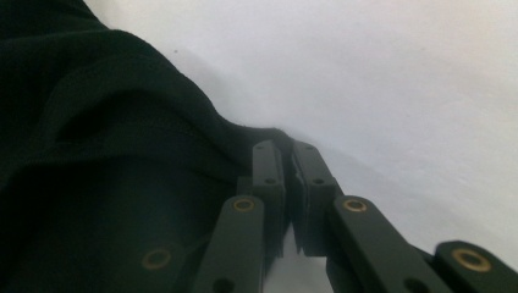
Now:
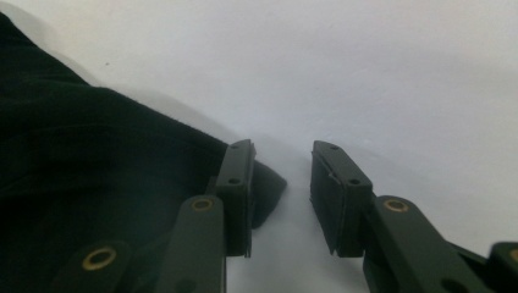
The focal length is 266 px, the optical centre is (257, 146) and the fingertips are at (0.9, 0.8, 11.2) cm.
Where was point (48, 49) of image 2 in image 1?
[109, 24]
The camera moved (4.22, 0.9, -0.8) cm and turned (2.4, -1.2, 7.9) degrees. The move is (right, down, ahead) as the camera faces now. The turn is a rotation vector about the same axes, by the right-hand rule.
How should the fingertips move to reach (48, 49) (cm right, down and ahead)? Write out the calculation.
In image 1: (109, 24)
Lens distortion: small
Without the rotation = (109, 24) rotated by (-2.4, 1.2, -7.9) degrees = (104, 59)
Shift in x = 104 − 48 = 56 px
Pixels from centre = 104 − 257 = -153 px
Depth = (focal length × move right − pixels from centre × move ahead) ÷ shift = (266 × 4.22 − (-153) × (-0.8)) ÷ 56 = (1122.52 − 122.4) ÷ 56 = 1000.12 ÷ 56 = 17.9 cm
Right of the camera ≈ -14.3 cm
Down from the camera ≈ -6.6 cm
Offset = (right, down, depth) − fingertips = (-14.3, -6.6, 17.9) − (0.9, 0.8, 11.2) = (-15.2, -7.4, 6.7) cm
If I closed now, would that point be between the fingertips? no
